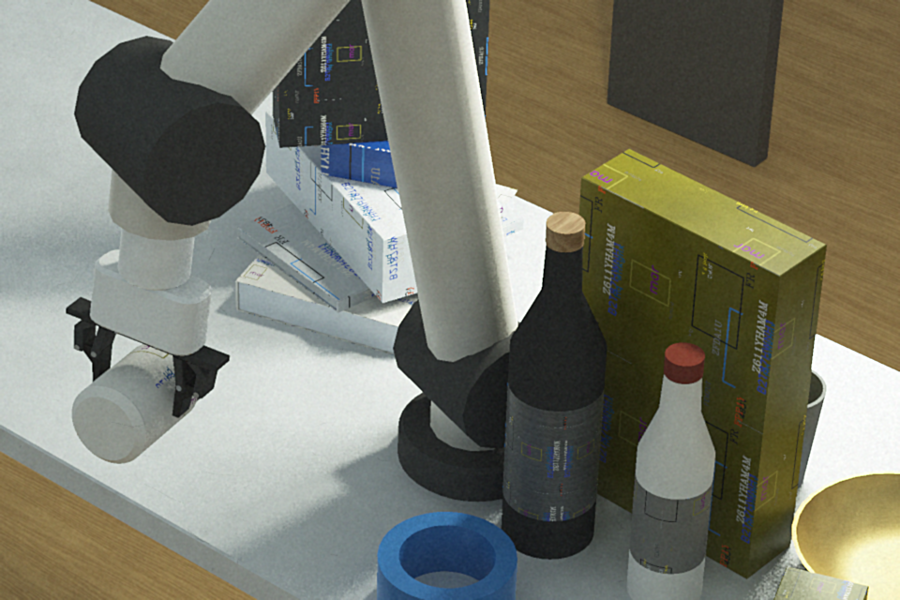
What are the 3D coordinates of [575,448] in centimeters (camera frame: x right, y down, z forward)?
(9.8, 11.7, 233.0)

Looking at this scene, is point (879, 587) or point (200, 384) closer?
point (200, 384)

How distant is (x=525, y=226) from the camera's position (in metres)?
2.784

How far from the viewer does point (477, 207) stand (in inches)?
90.41

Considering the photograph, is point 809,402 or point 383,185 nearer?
point 809,402

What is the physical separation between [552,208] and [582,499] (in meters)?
1.899

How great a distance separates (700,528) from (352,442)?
35.0cm

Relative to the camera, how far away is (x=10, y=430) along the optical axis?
2511 millimetres

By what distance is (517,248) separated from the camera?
2753 millimetres

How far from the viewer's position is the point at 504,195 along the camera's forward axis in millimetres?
2766

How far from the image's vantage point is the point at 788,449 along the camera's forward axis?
2.337 metres

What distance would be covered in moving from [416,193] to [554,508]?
281 millimetres

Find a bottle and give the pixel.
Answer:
[554,407]

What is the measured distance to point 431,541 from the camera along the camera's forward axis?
92.73 inches

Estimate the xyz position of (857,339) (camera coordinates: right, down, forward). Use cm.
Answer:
(54.9, 5.4, 400.1)

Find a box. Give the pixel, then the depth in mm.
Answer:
(720, 304), 2262 mm

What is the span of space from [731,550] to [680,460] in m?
0.148

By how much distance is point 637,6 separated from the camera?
434.7 cm

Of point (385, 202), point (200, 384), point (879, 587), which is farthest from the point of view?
point (385, 202)
